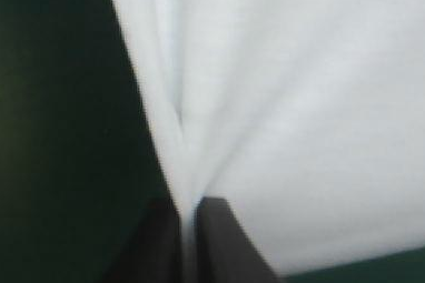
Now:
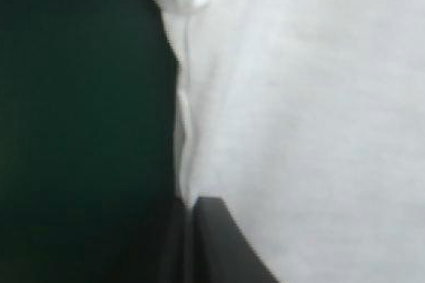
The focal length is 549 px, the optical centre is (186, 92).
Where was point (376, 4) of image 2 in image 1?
out of view
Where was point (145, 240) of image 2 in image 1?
on the gripper
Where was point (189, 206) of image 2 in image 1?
on the gripper
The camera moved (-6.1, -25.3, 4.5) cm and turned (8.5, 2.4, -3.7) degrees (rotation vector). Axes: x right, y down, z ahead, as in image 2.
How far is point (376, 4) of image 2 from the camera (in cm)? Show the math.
In image 1: out of view, so can't triangulate
Depth by eye ≈ 12.5 cm
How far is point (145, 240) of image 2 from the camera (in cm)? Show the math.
In image 1: it moves with the camera, so can't triangulate
Depth by eye ≈ 9.6 cm
